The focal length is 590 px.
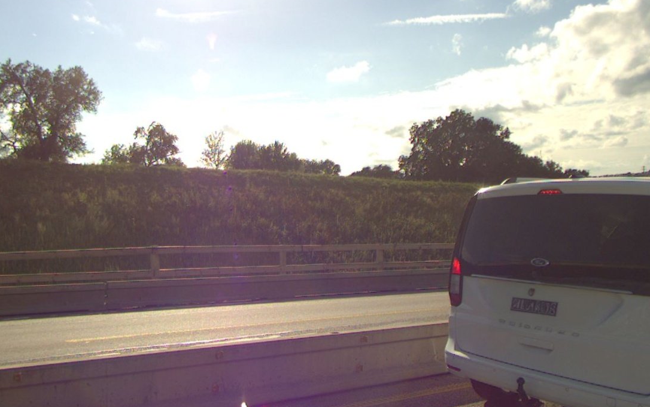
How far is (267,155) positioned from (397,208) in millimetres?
17232

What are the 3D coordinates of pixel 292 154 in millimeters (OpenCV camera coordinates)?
(-4423, -6309, 79672)

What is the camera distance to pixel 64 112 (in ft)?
219

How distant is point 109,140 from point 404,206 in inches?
1350

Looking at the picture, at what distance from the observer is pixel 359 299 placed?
1201cm

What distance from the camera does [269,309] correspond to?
33.3 feet

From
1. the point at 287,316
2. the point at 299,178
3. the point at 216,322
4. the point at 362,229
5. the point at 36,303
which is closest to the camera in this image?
the point at 216,322

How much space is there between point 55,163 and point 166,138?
1845 cm

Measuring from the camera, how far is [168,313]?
31.2 feet

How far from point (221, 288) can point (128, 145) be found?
53.5m

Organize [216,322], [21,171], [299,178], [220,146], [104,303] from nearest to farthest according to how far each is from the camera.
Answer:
[216,322] < [104,303] < [21,171] < [299,178] < [220,146]

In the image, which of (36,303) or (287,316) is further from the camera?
(36,303)

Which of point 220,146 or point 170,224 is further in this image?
point 220,146

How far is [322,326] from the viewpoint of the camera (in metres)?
8.31

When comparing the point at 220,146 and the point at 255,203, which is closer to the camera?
the point at 255,203

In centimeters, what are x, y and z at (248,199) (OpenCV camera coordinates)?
(-708, -38, 5380)

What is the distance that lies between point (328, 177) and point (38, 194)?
33.4 m

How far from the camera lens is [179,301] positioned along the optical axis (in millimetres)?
11468

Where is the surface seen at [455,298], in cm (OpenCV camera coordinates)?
(85, 61, 408)

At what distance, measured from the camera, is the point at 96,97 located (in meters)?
61.9

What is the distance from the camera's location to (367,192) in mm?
67420

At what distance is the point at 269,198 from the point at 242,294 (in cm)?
4441

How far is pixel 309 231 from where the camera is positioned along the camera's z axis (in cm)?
5358
